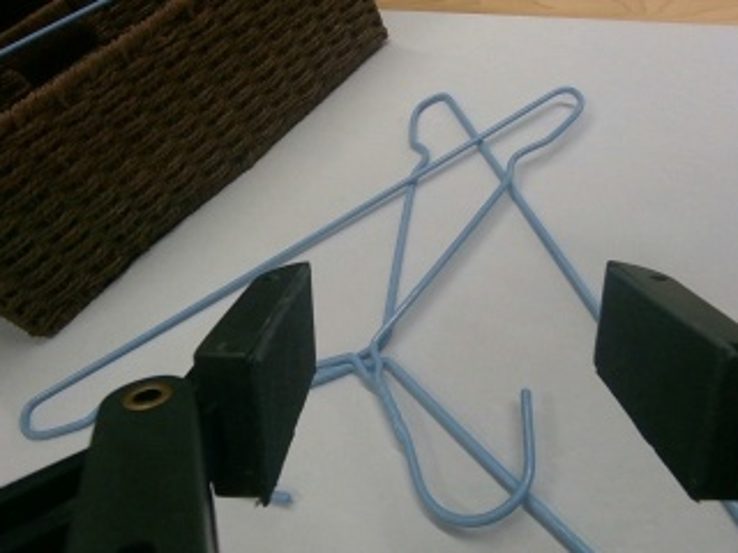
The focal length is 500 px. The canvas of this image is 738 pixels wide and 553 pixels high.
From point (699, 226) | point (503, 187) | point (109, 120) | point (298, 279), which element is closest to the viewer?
point (298, 279)

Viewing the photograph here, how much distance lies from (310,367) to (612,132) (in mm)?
270

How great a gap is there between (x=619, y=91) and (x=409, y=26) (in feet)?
0.747

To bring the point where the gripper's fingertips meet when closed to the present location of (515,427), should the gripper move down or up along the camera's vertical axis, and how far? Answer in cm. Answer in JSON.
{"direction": "down", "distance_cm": 5.8}

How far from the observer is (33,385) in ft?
1.086

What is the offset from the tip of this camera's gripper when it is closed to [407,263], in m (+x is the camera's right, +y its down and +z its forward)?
(0.004, -0.014, 0.174)

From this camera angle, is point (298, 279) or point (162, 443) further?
point (298, 279)

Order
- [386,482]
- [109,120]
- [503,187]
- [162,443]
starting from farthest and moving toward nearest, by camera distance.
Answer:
[109,120] → [503,187] → [386,482] → [162,443]

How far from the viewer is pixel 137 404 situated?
2.82 inches

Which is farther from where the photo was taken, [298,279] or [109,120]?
[109,120]

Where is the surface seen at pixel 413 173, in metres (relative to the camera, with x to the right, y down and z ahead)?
(0.030, -0.067, 0.327)

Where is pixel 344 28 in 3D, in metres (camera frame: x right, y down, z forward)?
(-0.019, -0.207, 0.421)

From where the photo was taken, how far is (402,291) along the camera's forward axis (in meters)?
0.275

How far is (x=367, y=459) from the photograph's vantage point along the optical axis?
0.222 meters

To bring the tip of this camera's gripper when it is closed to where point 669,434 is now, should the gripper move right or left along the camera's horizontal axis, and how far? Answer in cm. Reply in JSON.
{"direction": "right", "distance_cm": 3.0}

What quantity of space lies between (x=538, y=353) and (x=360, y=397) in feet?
0.283

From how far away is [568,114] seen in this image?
317 mm

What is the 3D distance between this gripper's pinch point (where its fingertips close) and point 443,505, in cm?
12.4

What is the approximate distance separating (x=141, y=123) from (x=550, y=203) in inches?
10.55

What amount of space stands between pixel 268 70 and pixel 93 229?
0.559 ft

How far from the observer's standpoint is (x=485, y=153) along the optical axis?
0.317 meters

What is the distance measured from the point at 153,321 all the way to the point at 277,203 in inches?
4.45

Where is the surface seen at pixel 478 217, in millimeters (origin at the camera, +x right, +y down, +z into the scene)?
(64, -34, 286)

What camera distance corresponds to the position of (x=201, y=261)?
13.88 inches

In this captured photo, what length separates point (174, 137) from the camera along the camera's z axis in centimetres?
36.1

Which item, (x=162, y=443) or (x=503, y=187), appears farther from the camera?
(x=503, y=187)

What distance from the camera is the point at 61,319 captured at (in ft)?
1.164
